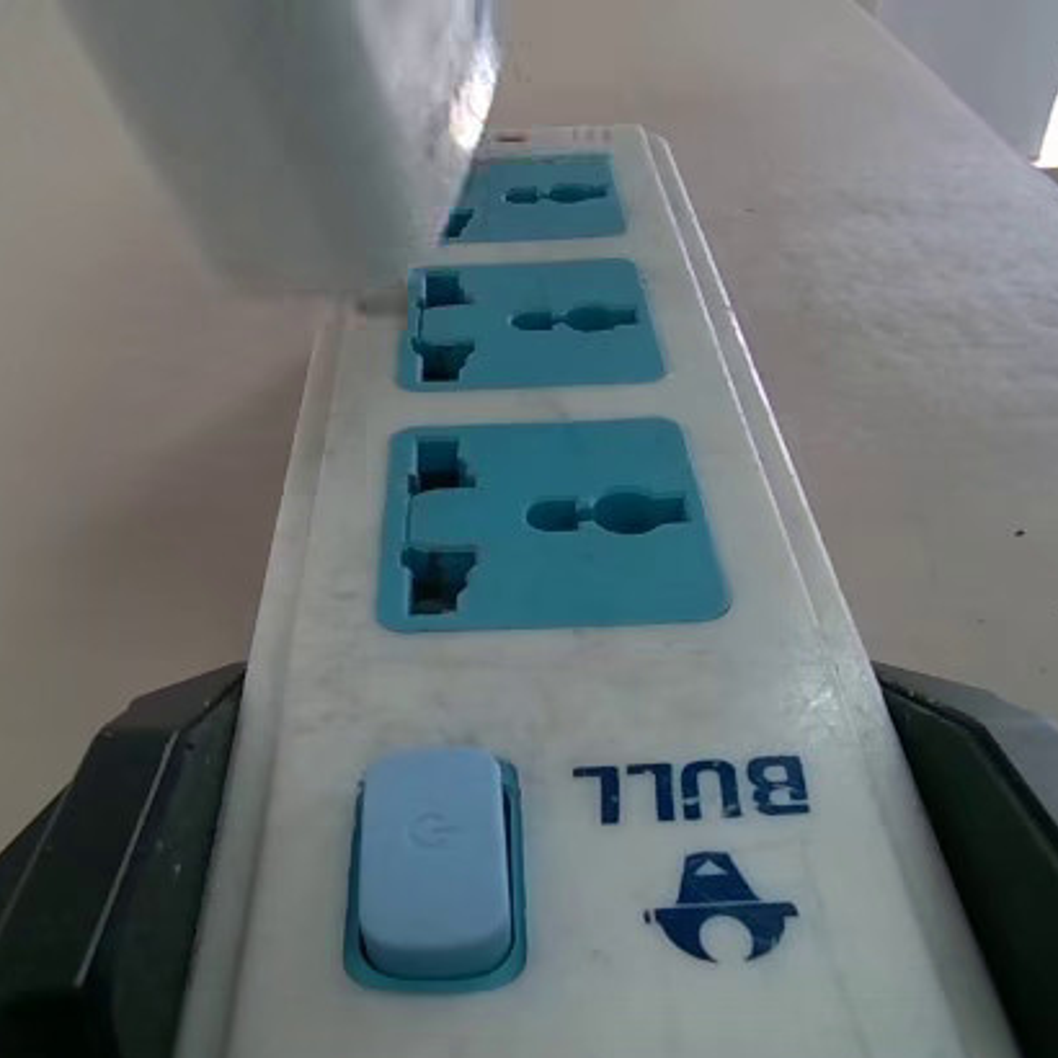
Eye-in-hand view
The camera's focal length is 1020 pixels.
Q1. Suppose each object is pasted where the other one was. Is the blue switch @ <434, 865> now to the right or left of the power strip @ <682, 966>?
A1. right

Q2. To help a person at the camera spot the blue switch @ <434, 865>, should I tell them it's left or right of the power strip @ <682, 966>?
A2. left

